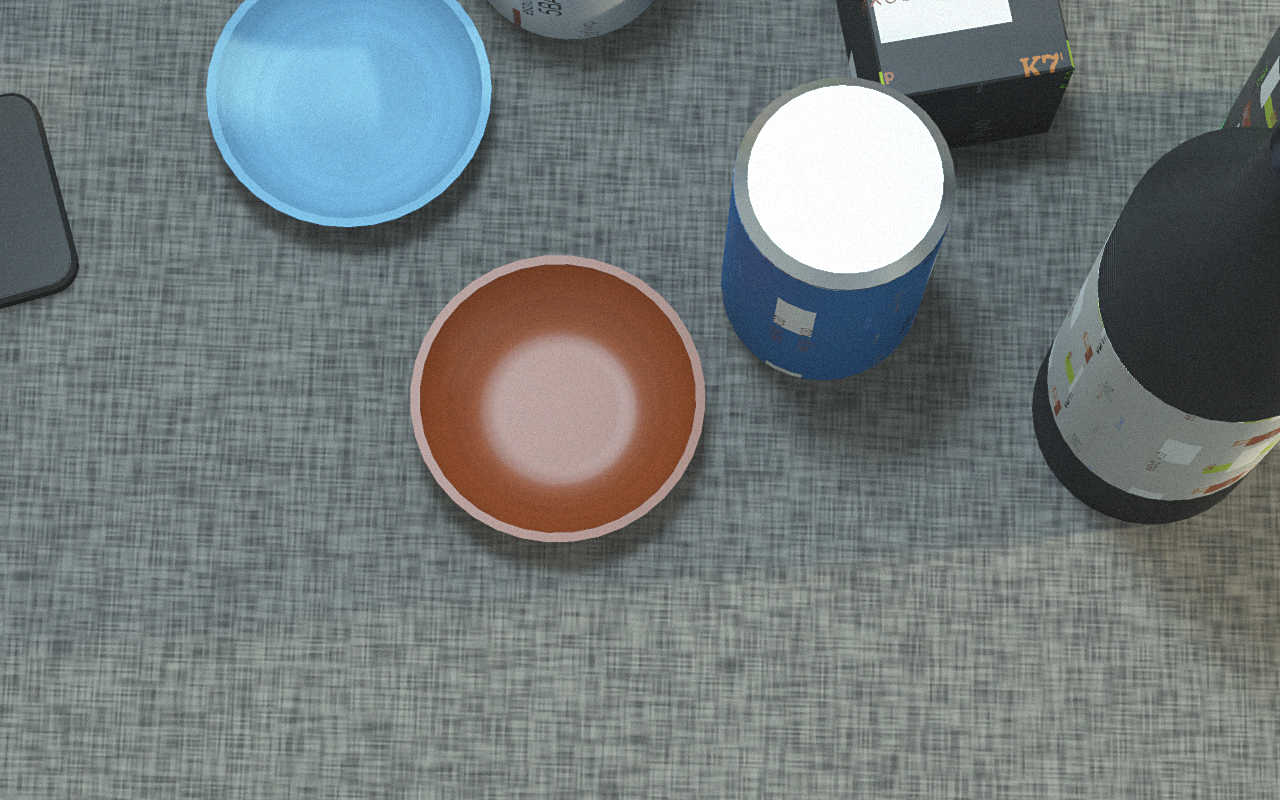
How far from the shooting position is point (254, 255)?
43.05 inches

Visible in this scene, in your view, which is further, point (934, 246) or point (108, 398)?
point (108, 398)

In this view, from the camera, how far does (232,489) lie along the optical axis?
107.5 centimetres

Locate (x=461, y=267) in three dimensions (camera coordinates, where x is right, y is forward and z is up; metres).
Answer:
(-0.059, 1.093, 0.044)

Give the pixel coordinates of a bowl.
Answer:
(557,398)

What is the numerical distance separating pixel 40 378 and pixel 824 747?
28.4cm

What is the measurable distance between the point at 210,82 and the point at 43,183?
6.5cm

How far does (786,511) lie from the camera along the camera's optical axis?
107.5cm

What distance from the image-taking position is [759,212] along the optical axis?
3.187ft

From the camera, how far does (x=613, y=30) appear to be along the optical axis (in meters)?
1.11

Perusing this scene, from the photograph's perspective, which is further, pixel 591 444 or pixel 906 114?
pixel 591 444

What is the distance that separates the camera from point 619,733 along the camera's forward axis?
1.06 m

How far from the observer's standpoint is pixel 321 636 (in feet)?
3.49

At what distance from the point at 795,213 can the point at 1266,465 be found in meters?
0.21

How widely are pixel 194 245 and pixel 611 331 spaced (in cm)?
14.2

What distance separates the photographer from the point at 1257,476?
1079 mm

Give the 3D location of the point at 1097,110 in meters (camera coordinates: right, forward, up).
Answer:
(0.154, 1.108, 0.097)

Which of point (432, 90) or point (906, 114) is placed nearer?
point (906, 114)
